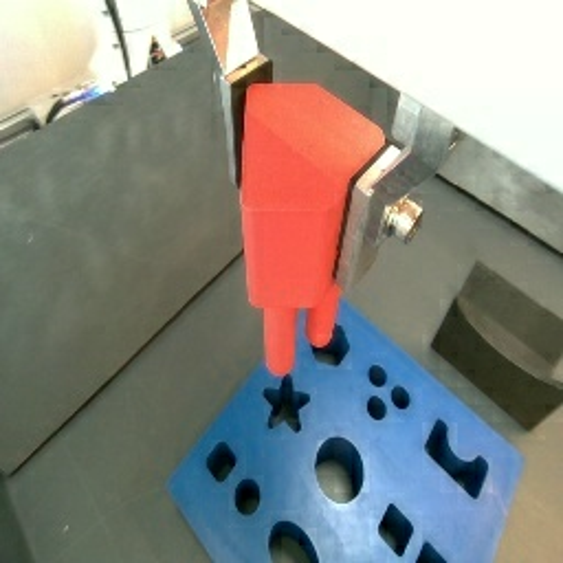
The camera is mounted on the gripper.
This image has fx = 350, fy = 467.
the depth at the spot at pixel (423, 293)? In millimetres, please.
Maybe 458 millimetres.

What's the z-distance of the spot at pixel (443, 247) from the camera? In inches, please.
Close to 19.6 inches.

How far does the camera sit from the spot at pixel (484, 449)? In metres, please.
0.310 metres from the camera.

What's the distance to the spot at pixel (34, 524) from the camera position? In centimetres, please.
It's about 32.4 centimetres away.

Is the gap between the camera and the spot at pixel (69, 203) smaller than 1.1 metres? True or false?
true

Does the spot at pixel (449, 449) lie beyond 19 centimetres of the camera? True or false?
true

